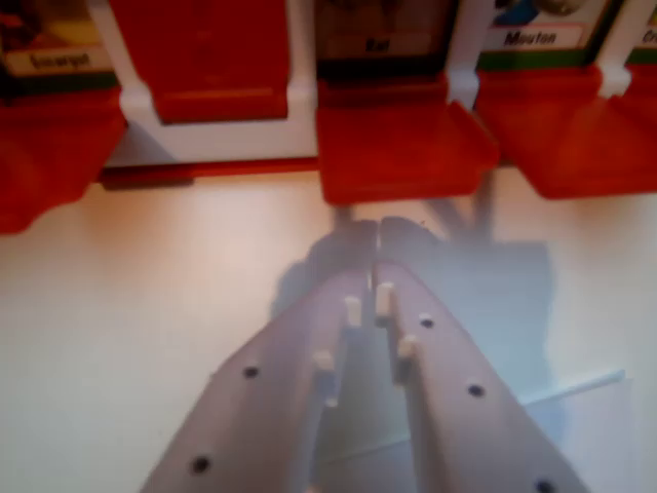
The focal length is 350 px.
Question: Tell me the distance between the surface at (345,477) and the pale tabletop at (123,338). In centimetres, please. Format: JSON
Answer: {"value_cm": 7.1}

Question: From this vantage point, how far off is the surface at (158,266)? In centimetres, please. Format: JSON
Answer: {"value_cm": 9.3}

Question: The pale tabletop at (123,338) or the surface at (283,30): which one is farther away from the camera? Format: JSON
Answer: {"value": "pale tabletop at (123,338)"}

